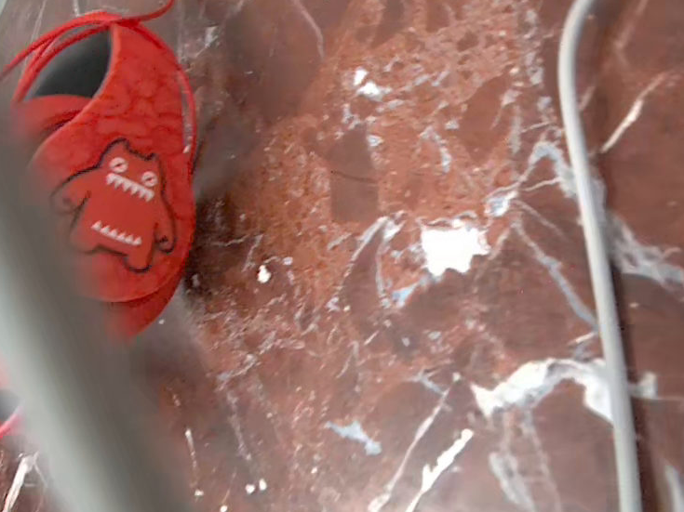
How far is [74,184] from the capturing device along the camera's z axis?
20.2 cm

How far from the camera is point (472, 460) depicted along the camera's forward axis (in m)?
0.16

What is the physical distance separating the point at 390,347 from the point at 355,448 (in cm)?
2.8

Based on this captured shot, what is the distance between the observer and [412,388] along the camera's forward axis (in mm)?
172

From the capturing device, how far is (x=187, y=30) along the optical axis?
30.3cm

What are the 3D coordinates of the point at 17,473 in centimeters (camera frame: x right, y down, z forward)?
(-16.4, 10.2, 32.9)

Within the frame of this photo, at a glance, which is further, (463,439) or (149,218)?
(149,218)

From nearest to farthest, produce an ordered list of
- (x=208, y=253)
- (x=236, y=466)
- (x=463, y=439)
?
(x=463, y=439), (x=236, y=466), (x=208, y=253)

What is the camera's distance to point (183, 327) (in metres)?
0.25

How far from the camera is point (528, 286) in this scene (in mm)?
155

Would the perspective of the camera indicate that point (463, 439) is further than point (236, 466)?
No

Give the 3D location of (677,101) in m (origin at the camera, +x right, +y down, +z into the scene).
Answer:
(0.075, -0.032, 0.138)

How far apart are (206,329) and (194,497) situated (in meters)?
0.06

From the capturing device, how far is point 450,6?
0.619 feet

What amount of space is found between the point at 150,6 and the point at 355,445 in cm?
26.3

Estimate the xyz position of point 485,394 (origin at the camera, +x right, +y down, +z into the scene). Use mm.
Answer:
(35, 31, 157)

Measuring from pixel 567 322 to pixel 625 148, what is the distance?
4.0 cm

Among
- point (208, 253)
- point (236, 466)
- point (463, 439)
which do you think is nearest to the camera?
point (463, 439)

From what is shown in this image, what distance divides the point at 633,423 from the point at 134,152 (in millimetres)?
170

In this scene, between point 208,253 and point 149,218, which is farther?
point 208,253

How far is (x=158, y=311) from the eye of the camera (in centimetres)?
24.1

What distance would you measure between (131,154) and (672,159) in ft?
0.54

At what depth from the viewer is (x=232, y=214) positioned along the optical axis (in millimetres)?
245
